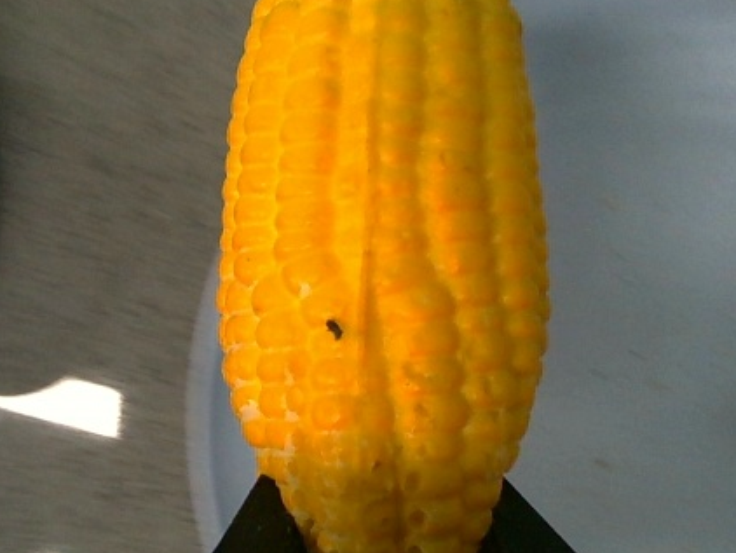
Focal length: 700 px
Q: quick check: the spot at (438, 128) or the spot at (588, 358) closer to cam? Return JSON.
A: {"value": "spot at (438, 128)"}
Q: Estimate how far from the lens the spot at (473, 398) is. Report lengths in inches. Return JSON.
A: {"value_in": 3.0}
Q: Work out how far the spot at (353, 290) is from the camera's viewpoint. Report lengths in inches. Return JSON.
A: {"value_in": 3.0}
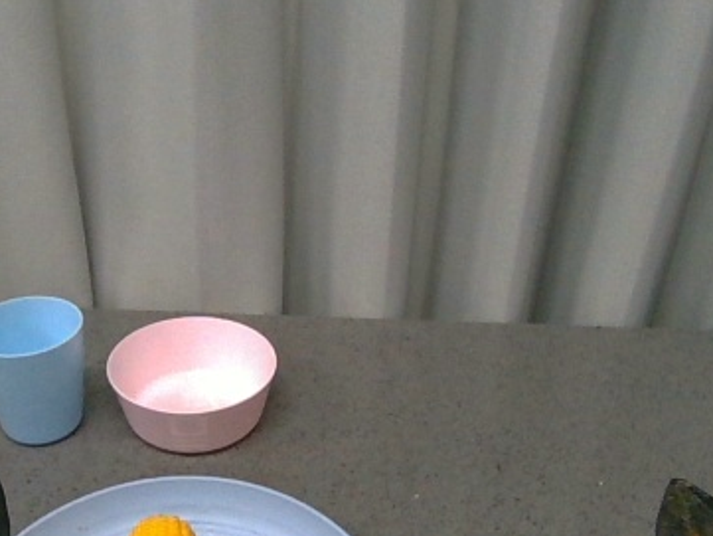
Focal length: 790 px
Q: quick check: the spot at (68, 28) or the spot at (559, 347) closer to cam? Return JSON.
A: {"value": "spot at (68, 28)"}
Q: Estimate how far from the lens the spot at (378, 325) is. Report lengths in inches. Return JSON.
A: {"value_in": 27.6}
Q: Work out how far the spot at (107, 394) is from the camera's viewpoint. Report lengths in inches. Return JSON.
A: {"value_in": 22.8}
